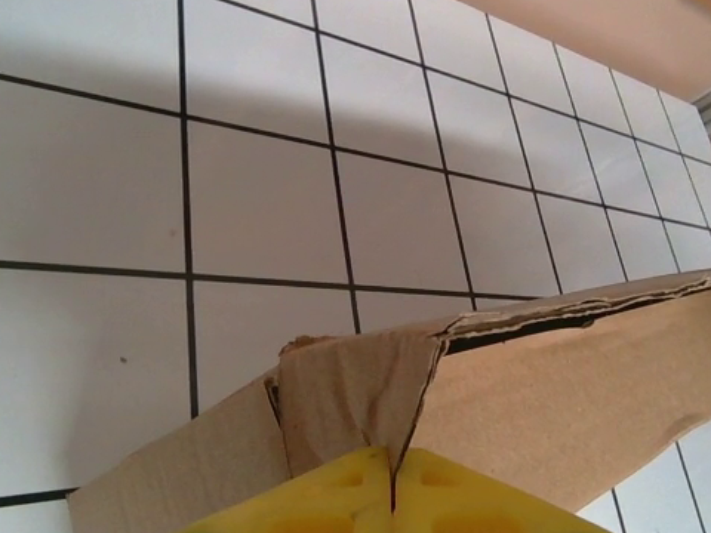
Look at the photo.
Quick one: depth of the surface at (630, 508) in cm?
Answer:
41.7
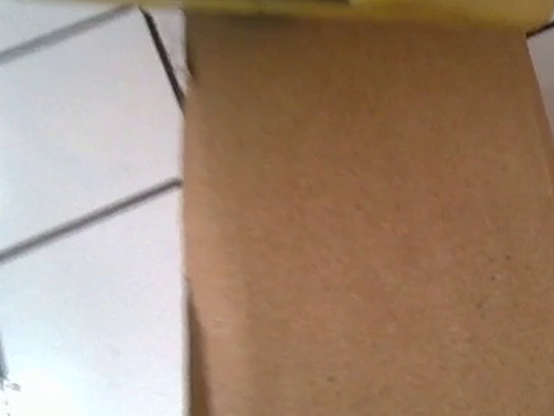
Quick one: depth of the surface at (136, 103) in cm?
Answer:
29.8
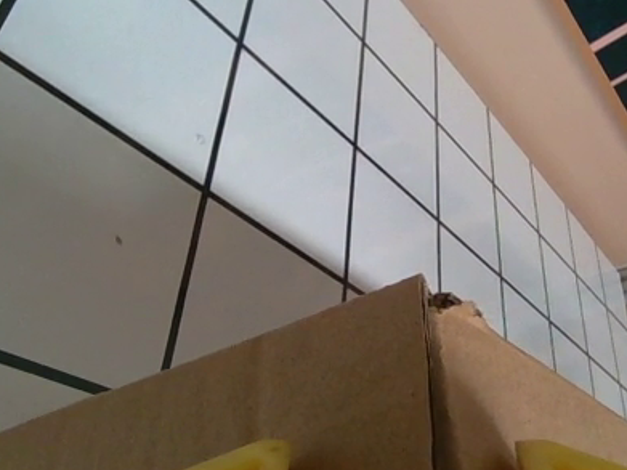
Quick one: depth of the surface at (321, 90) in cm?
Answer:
39.6
